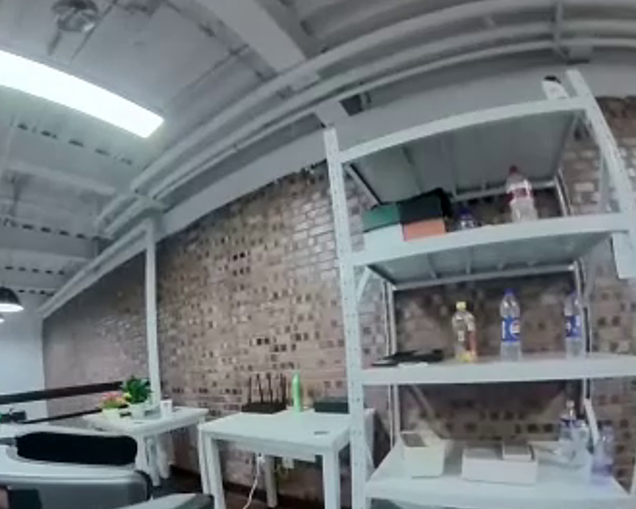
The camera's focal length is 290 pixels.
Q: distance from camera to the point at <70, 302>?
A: Roughly 3983 mm
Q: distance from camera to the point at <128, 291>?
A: Roughly 2956 mm
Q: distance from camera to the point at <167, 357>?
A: Roughly 2393 mm
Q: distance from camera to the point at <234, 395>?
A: Roughly 1927 mm
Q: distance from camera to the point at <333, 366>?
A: Roughly 1638 mm
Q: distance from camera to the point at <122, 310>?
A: Roughly 2969 mm
